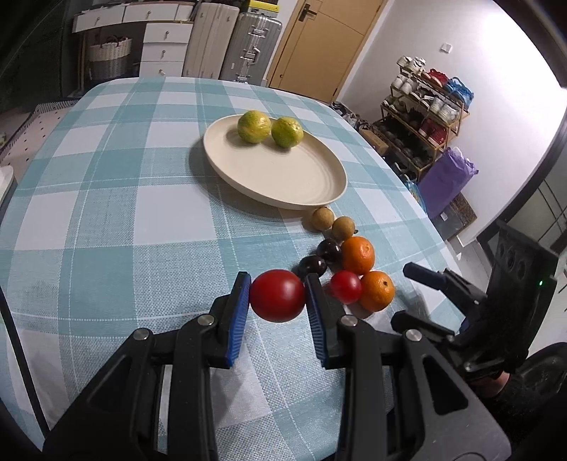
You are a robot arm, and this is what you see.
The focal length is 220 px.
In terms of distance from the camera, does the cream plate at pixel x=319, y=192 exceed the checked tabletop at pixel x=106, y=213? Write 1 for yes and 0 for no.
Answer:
1
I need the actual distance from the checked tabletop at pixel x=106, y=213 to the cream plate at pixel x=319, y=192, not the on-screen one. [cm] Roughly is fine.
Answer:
~25 centimetres
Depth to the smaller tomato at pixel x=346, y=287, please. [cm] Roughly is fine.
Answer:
Its depth is about 18 centimetres.
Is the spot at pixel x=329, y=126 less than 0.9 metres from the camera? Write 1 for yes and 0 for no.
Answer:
1
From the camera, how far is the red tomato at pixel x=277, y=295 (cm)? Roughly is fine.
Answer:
11 centimetres, roughly.
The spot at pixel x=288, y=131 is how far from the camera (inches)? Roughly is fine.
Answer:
Roughly 11 inches.
